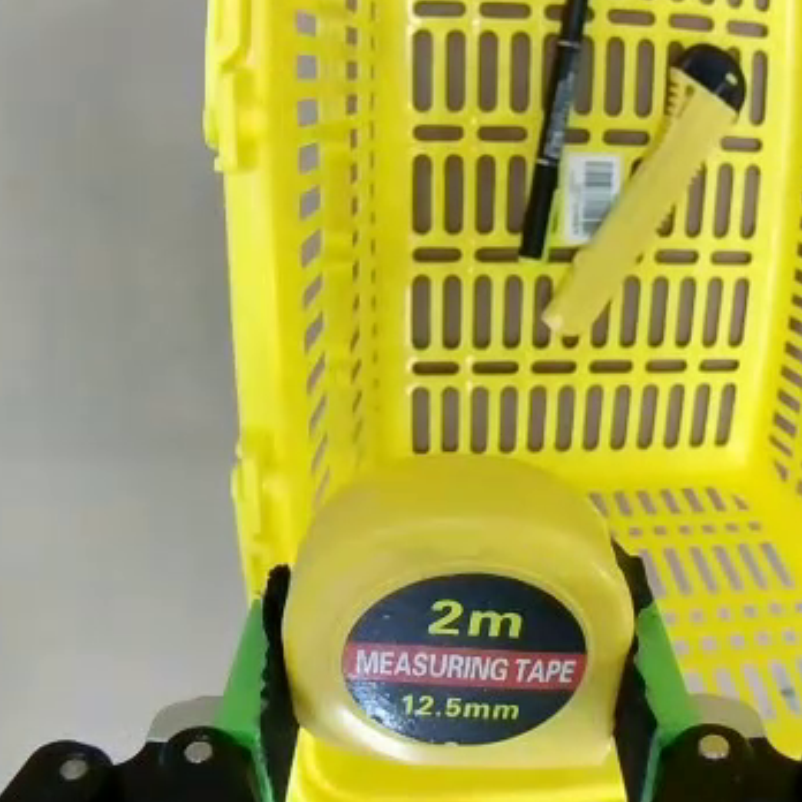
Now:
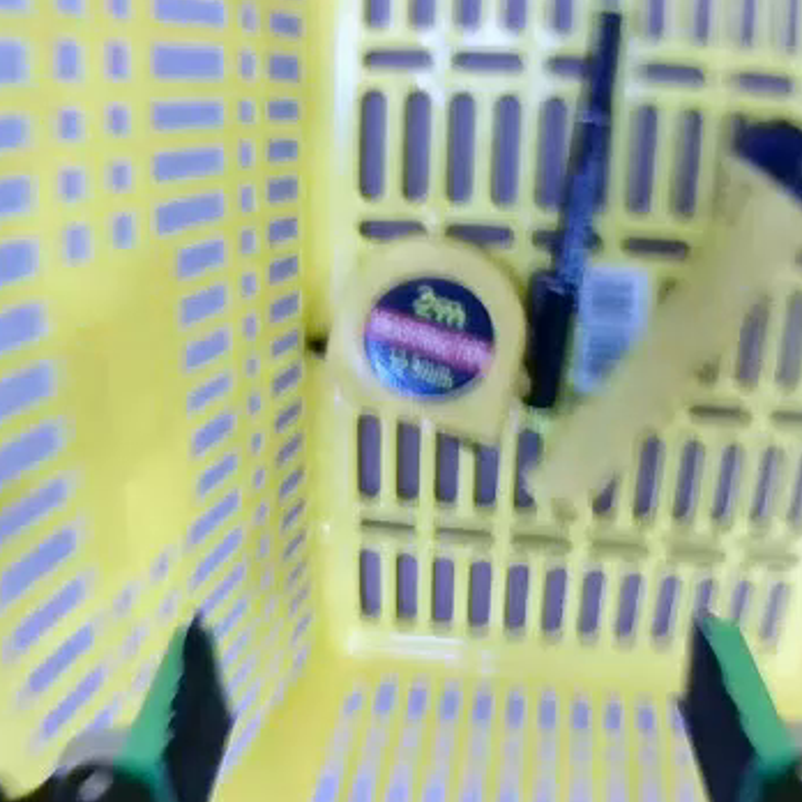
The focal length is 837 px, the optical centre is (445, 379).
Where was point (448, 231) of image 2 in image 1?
[479, 132]
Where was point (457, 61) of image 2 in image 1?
[483, 8]
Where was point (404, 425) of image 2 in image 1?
[449, 282]
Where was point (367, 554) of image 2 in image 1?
[419, 390]
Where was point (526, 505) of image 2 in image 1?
[541, 339]
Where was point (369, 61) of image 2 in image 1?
[418, 8]
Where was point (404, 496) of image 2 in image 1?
[448, 341]
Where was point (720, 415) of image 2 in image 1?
[676, 257]
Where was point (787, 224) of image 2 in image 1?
[716, 116]
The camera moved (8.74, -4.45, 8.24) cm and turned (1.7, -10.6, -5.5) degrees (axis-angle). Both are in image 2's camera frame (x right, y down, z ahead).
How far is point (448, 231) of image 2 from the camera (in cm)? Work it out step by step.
Match in image 1: (479, 132)
Lens distortion: small
With the camera's turn undone = (479, 132) rotated by (-1.7, 10.6, 5.5) degrees = (659, 164)
Parallax in x = 659 − 448 = 211 px
Pixels from centre = 659 − 445 = 214 px
Depth = (focal length × move right − pixels from centre × move ahead) ÷ parallax = (837 × 8.74 − 214 × 8.24) ÷ 211 = (7315.38 − 1763.36) ÷ 211 = 5552.02 ÷ 211 = 26.3 cm
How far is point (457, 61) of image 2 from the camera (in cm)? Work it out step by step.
Match in image 1: (483, 8)
Lens distortion: too large to triangulate
Estimated depth ≈ 24.3 cm
